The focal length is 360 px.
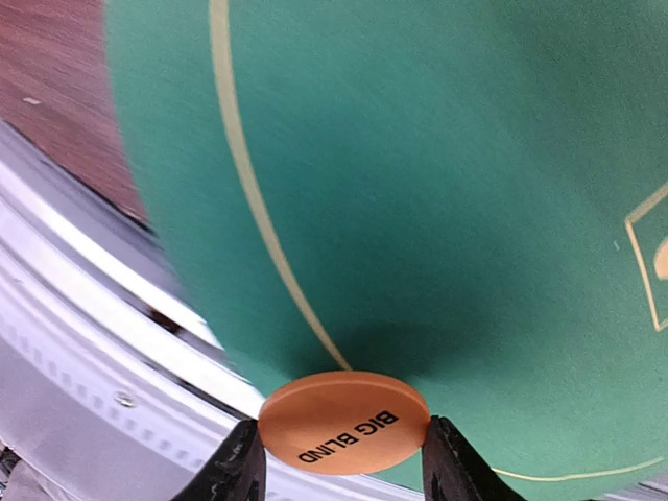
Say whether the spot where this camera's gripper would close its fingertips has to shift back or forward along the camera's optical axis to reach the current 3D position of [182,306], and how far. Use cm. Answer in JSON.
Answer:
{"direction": "forward", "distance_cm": 1.7}

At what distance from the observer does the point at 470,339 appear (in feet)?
0.328

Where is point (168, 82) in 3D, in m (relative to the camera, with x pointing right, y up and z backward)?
(-0.043, 0.042, -0.076)

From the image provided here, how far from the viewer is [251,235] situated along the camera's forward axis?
0.093 meters

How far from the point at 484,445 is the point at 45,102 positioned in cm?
21.0

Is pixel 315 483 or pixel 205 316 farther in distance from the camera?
pixel 315 483

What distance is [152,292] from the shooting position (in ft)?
0.359

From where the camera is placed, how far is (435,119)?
74 millimetres

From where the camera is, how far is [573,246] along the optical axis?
8.3cm

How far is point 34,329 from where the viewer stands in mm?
132

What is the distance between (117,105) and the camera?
0.261 ft

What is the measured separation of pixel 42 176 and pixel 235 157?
0.268 feet

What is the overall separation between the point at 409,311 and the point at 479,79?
0.064 m

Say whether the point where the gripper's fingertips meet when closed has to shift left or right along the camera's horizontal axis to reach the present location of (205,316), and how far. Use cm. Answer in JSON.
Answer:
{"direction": "left", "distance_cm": 4.5}

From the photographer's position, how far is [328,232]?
90 millimetres

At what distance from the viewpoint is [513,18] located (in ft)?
0.197

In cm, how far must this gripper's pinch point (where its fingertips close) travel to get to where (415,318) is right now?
4.1

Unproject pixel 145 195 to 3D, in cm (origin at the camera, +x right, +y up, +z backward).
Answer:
(-5.6, 1.5, -9.1)

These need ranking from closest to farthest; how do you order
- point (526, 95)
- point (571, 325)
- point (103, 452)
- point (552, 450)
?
point (526, 95) < point (571, 325) < point (552, 450) < point (103, 452)

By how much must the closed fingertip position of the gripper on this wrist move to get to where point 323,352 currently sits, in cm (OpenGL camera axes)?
(-0.7, 2.2, -1.7)

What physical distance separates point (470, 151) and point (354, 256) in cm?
3.9

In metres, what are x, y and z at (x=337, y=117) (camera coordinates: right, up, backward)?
(0.000, 0.029, -0.076)

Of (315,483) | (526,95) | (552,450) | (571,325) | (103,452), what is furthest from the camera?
(103,452)

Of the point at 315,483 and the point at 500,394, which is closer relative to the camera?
the point at 500,394

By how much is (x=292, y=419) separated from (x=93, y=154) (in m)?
0.097

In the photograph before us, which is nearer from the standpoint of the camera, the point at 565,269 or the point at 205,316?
the point at 565,269

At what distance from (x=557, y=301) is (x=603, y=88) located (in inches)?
2.41
